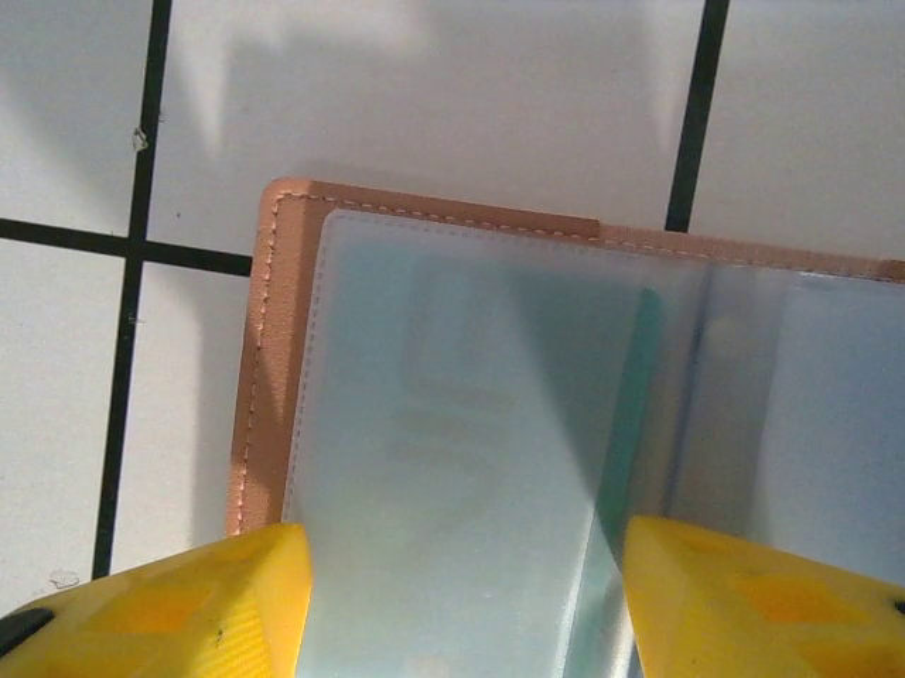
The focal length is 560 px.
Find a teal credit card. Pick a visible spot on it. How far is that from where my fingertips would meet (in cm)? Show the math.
Where the fingertips would meet: pixel (464, 550), depth ≈ 9.3 cm
Teal credit card: pixel (478, 363), depth ≈ 9.0 cm
Ahead = object depth - fingertip depth = 9.0 - 9.3 = -0.3 cm
Right of the fingertips ≈ 0.2 cm
Down from the fingertips ≈ -3.1 cm
Distance = sqrt(ahead^2 + right^2 + down^2) = sqrt((-0.3)^2 + 0.2^2 + (-3.1)^2) = 3.1 cm
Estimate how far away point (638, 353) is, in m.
0.088
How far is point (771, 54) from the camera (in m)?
0.091
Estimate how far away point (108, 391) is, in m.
0.111
